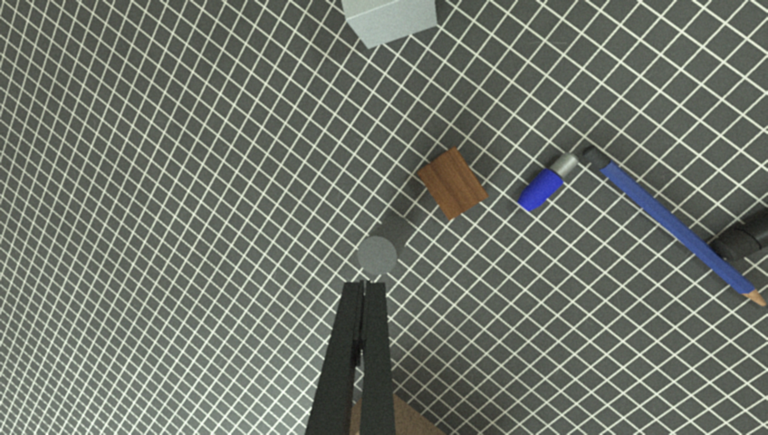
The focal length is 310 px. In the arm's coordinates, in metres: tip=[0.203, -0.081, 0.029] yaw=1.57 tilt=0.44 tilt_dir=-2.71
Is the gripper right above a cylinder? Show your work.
Cylinder: pixel (384, 246)
Where the gripper would land: (396, 244)
Offset right in the image ≈ 0.004 m
Offset up in the image ≈ 0.016 m
Image right, in the arm's axes = (cos(yaw), sin(yaw)) = (cos(1.57), sin(1.57)) = (0.001, 1.000)
Image up, in the arm's axes = (-sin(yaw), cos(yaw)) = (-1.000, 0.001)
Move = offset right × image right + offset up × image up = 0.004 × (0.001, 1.000) + 0.016 × (-1.000, 0.001) = (-0.016, 0.004) m
Target = tip + move = (0.203, -0.081) + (-0.016, 0.004) = (0.187, -0.077) m
Distance to move = √((-0.016)² + 0.004²) = 0.016 m
Lined up (within 0.02 m)? 0.016 < 0.02, so yes
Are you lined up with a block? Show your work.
Block: pixel (452, 183)
Where the gripper would land: (396, 244)
Offset right in the image ≈ 0.035 m
Offset up in the image ≈ 0.044 m
Image right, in the arm's axes = (cos(yaw), sin(yaw)) = (cos(1.57), sin(1.57)) = (0.001, 1.000)
Image up, in the arm's axes = (-sin(yaw), cos(yaw)) = (-1.000, 0.001)
Move = offset right × image right + offset up × image up = 0.035 × (0.001, 1.000) + 0.044 × (-1.000, 0.001) = (-0.044, 0.035) m
Target = tip + move = (0.203, -0.081) + (-0.044, 0.035) = (0.159, -0.046) m
Distance to move = √((-0.044)² + 0.035²) = 0.056 m
Lined up (within 0.02 m)? 0.056 ≥ 0.02, so no
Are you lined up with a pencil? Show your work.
Pencil: pixel (672, 224)
Where the gripper would land: (396, 244)
Offset right in the image ≈ 0.153 m
Offset up in the image ≈ 0.023 m
Image right, in the arm's axes = (cos(yaw), sin(yaw)) = (cos(1.57), sin(1.57)) = (0.001, 1.000)
Image up, in the arm's axes = (-sin(yaw), cos(yaw)) = (-1.000, 0.001)
Move = offset right × image right + offset up × image up = 0.153 × (0.001, 1.000) + 0.023 × (-1.000, 0.001) = (-0.023, 0.153) m
Target = tip + move = (0.203, -0.081) + (-0.023, 0.153) = (0.180, 0.072) m
Distance to move = √((-0.023)² + 0.153²) = 0.155 m
Lined up (within 0.02 m)? 0.155 ≥ 0.02, so no
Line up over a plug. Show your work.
Plug: pixel (547, 182)
Where the gripper would land: (396, 244)
Offset right in the image ≈ 0.087 m
Offset up in the image ≈ 0.045 m
Image right, in the arm's axes = (cos(yaw), sin(yaw)) = (cos(1.57), sin(1.57)) = (0.001, 1.000)
Image up, in the arm's axes = (-sin(yaw), cos(yaw)) = (-1.000, 0.001)
Move = offset right × image right + offset up × image up = 0.087 × (0.001, 1.000) + 0.045 × (-1.000, 0.001) = (-0.045, 0.087) m
Target = tip + move = (0.203, -0.081) + (-0.045, 0.087) = (0.158, 0.006) m
Distance to move = √((-0.045)² + 0.087²) = 0.098 m
Lined up to begin with (within 0.02 m)? 0.098 ≥ 0.02, so no
